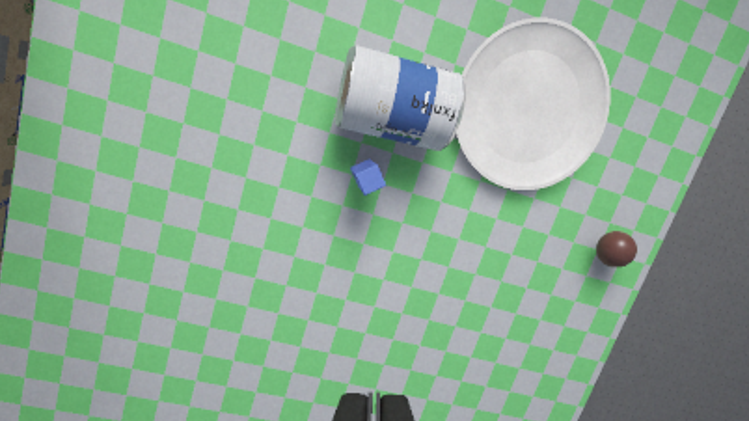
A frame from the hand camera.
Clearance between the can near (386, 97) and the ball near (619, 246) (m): 0.226
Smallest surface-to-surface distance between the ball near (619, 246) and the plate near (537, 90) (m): 0.086
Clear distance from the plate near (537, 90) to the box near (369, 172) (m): 0.093
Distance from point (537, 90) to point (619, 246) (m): 0.196
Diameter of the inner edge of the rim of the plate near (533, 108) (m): 0.165
